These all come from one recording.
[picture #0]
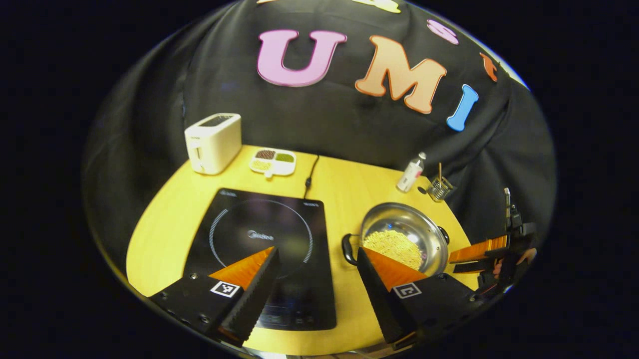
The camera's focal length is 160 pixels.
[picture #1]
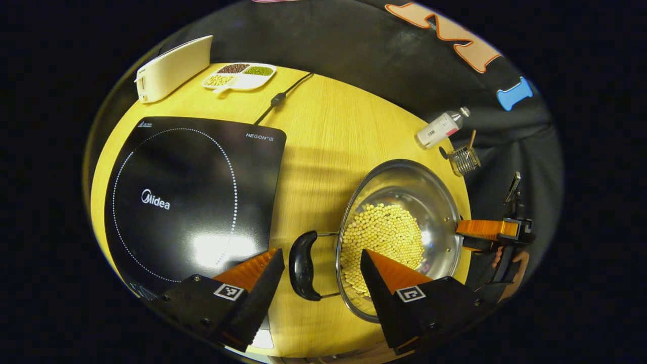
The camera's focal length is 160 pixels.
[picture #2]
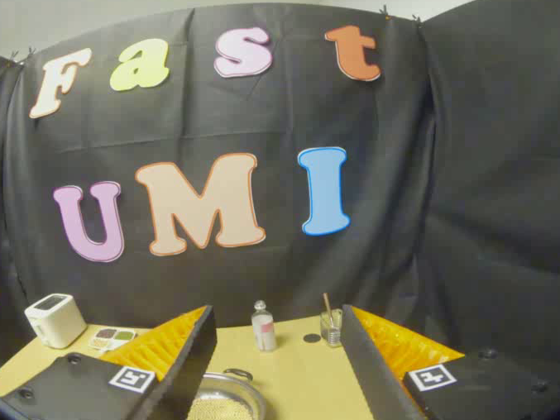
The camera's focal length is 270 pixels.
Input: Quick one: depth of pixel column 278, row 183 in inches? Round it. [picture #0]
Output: around 19 inches
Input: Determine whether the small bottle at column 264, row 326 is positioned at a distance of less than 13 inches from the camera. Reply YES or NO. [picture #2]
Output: NO
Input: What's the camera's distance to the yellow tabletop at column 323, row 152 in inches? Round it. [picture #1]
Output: around 10 inches
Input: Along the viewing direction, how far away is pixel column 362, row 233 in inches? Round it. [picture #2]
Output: around 36 inches
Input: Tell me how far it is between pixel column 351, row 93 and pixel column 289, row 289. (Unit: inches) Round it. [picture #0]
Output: around 24 inches
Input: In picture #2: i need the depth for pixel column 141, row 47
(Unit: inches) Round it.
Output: around 27 inches
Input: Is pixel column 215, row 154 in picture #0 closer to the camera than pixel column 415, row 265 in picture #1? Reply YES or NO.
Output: NO
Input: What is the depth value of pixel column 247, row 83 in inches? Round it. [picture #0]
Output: around 17 inches
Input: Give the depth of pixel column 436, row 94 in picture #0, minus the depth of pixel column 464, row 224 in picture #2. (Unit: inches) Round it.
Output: -14 inches
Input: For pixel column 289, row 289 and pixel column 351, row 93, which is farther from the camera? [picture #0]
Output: pixel column 351, row 93
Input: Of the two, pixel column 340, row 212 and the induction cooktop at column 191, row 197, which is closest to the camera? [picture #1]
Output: the induction cooktop at column 191, row 197
